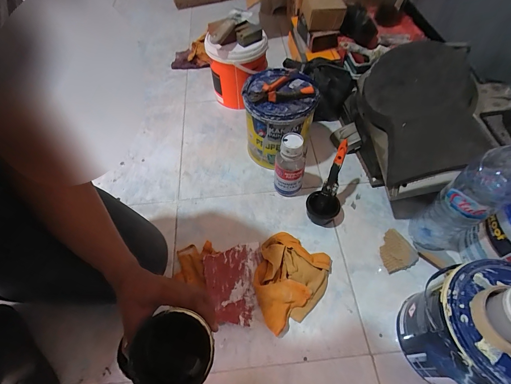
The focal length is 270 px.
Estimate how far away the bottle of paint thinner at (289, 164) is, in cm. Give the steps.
Edges: (292, 132), (287, 196)
Actual span ~ 16.0 cm
Span in pixels = sqrt((292 - 287)**2 + (196 - 132)**2) = 64 px
Depth = focal length * actual span / span in pixels = 270 * 16.0 / 64 = 67.5 cm
